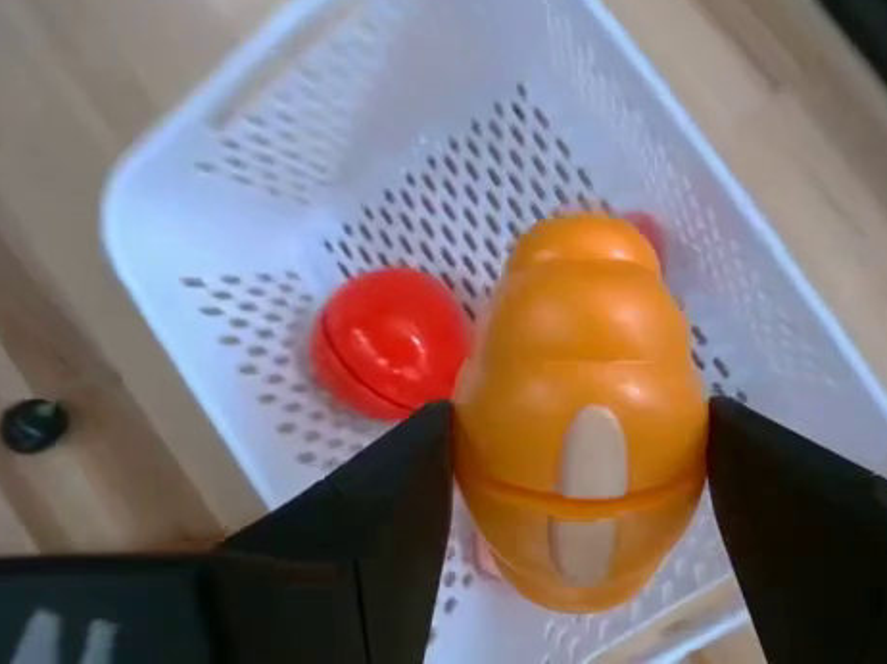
Query: The orange toy fruit at x=582, y=405 less wide than 3 inches? (yes/no)
Result: yes
Query: Report the depth value at the orange toy fruit at x=582, y=405. Reply in plain English.
Result: About 3.6 inches.
Query: how long is the thing, the orange toy fruit at x=582, y=405
Reply in plain English.
Result: Around 2.6 inches long.
